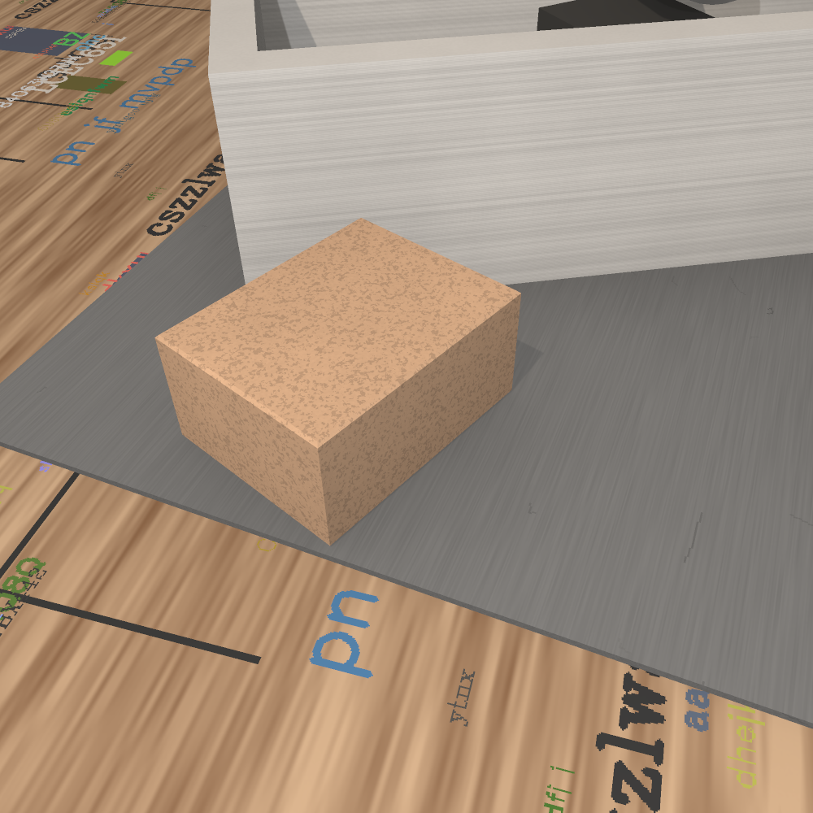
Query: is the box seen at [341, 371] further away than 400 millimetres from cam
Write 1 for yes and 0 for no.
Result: 0
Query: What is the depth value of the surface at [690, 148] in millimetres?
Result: 248
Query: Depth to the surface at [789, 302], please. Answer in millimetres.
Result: 263
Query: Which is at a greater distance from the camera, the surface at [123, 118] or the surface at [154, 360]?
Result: surface at [123, 118]
